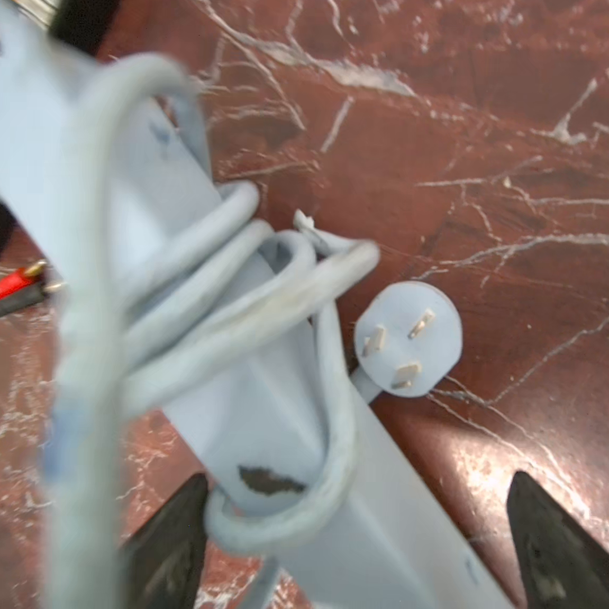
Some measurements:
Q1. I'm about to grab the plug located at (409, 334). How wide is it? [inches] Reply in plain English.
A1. The breadth of the plug located at (409, 334) is about 1.6 inches.

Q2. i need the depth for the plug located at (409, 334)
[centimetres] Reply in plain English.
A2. The camera is separated from the plug located at (409, 334) by 13.3 centimetres.

